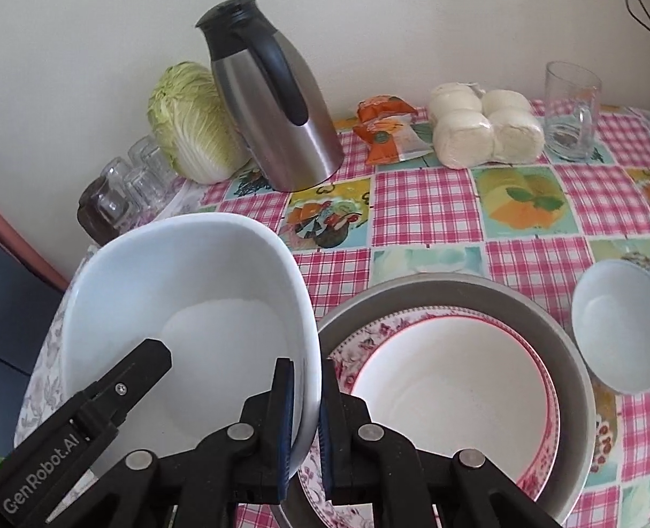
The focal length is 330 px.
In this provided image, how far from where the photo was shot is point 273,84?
0.295 meters

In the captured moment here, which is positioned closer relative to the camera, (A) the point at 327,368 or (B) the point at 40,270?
(A) the point at 327,368

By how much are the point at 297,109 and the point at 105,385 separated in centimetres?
30.7

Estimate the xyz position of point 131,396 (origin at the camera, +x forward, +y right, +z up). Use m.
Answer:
(0.108, -0.077, -0.053)

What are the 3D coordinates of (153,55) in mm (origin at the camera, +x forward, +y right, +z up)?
(464, -309, 400)

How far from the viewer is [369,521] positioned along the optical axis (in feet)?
0.529

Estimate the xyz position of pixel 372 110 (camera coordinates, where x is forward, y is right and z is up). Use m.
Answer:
(0.445, 0.073, 0.226)

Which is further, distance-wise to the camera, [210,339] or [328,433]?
[210,339]

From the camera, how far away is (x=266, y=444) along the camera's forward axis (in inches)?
2.77

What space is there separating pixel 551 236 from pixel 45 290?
166.7cm

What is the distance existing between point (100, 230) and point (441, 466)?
626 millimetres

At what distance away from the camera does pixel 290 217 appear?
1.372ft

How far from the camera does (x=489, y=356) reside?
181mm

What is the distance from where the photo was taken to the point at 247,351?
150 mm

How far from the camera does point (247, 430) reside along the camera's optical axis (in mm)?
73

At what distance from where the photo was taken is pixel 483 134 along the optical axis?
32.6cm

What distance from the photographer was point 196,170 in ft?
1.558

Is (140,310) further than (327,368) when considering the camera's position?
Yes

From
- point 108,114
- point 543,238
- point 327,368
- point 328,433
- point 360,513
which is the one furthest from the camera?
point 108,114

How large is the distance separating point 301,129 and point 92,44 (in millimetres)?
511

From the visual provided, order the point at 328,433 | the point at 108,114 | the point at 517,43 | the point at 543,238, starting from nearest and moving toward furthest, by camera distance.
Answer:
the point at 328,433 < the point at 543,238 < the point at 517,43 < the point at 108,114

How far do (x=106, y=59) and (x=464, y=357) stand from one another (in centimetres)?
75.4

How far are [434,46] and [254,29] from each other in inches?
12.45
